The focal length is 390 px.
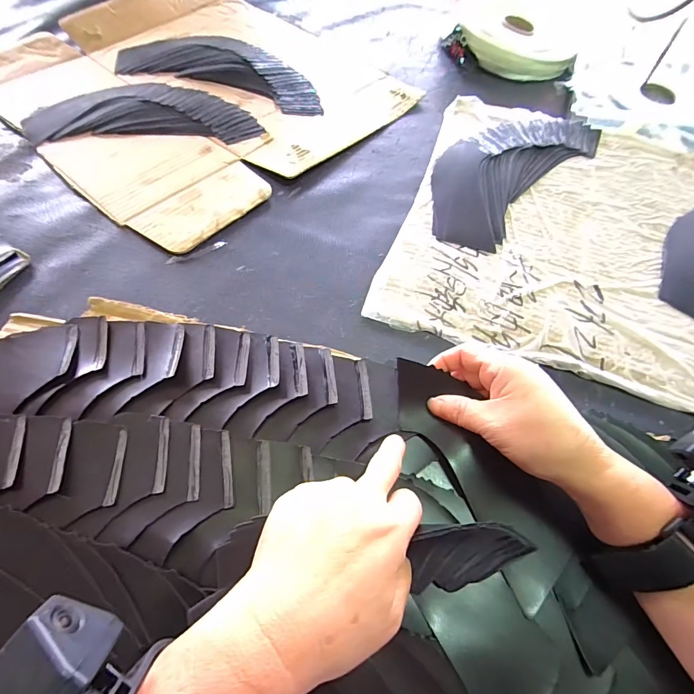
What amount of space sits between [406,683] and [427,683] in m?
0.01

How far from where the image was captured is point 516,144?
43.7 cm

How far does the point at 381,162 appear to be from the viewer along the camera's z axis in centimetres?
45.5

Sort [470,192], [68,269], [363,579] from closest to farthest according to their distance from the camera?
[363,579] < [68,269] < [470,192]

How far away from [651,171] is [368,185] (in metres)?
0.32

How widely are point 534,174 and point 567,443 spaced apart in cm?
33.1

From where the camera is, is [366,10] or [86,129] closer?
[86,129]

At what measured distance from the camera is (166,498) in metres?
0.24

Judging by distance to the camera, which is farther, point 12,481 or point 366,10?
point 366,10

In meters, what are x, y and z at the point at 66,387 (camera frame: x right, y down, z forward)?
(-0.199, 0.029, 0.279)

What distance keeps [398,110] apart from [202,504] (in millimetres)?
502

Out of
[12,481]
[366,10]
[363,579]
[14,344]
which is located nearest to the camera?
[363,579]

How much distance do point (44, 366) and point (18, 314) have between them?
7.4cm

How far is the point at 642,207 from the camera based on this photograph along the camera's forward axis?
42.1 cm

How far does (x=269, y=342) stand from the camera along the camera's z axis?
0.31 m

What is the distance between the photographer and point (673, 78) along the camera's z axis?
55.8 centimetres

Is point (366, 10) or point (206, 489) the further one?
point (366, 10)

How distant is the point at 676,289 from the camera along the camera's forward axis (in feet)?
1.23

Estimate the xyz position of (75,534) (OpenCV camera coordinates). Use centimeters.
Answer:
(-15.7, 10.9, 22.8)

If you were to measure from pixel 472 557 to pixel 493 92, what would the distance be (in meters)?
0.59

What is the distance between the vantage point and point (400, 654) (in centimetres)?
20.9

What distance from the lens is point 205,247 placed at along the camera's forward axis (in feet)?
1.24

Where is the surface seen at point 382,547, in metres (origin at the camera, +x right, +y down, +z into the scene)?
(0.016, 0.090, 0.178)
